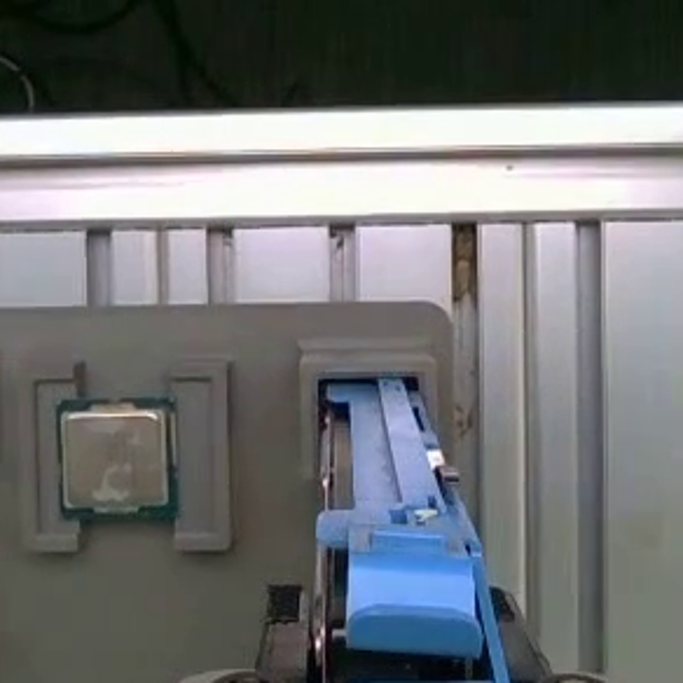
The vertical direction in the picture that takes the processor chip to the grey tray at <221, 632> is down.
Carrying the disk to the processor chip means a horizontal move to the left in the frame.
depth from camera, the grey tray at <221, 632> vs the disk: farther
